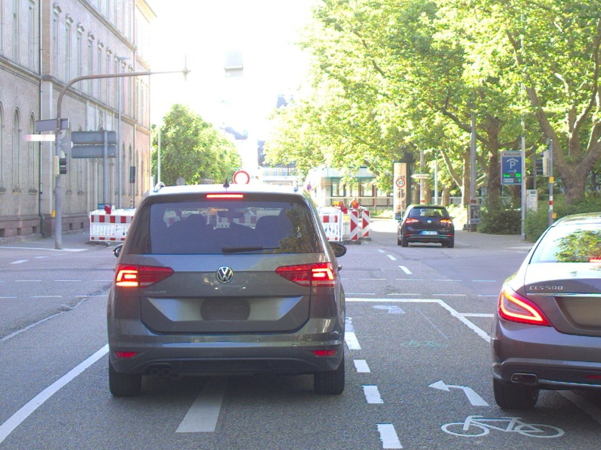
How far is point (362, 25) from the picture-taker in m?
69.9

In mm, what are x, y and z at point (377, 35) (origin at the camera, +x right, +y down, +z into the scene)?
(3580, -8763, 69435)

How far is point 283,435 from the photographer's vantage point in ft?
31.3

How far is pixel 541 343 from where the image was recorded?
31.3 feet

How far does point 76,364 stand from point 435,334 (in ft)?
15.6

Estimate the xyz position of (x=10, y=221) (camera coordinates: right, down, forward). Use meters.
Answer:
(-8.44, -0.10, 43.45)

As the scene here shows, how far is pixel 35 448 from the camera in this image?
925 centimetres

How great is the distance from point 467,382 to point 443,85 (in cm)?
5571

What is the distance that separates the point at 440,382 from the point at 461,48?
52.8 metres

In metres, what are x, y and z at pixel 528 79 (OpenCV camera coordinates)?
(7.86, -4.98, 51.30)

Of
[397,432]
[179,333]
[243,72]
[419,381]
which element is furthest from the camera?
[243,72]

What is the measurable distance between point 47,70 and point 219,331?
143 ft

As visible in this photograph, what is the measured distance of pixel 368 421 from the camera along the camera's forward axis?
33.5 feet

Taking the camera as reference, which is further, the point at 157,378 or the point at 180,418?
the point at 157,378

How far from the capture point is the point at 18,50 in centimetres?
4858

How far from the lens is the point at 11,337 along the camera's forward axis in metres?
16.7

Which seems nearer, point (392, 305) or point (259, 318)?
point (259, 318)

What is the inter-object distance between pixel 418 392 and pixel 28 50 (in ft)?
136

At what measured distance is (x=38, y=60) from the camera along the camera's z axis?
2041 inches

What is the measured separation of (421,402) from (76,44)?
4976 centimetres

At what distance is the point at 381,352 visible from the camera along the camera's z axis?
14.6 metres

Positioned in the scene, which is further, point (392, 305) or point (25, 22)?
point (25, 22)

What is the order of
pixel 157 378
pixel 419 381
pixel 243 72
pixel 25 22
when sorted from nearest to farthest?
1. pixel 157 378
2. pixel 419 381
3. pixel 243 72
4. pixel 25 22
